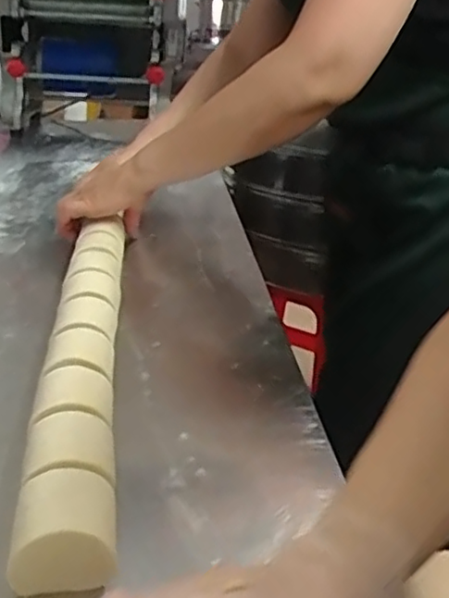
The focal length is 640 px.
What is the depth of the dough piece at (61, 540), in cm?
33.5
